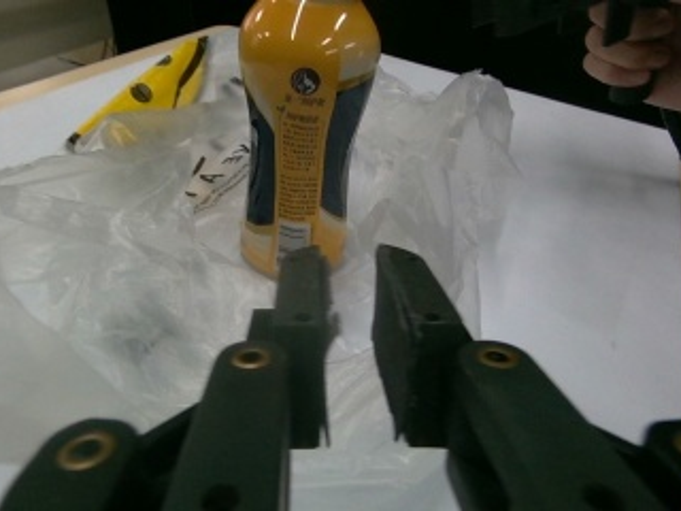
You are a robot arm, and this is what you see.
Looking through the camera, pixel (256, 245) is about 9.5 inches away.
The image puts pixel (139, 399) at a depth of 7.5 inches.
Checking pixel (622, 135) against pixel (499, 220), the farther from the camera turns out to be pixel (622, 135).
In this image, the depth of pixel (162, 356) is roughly 8.1 inches.
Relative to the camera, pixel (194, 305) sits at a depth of 9.0 inches.
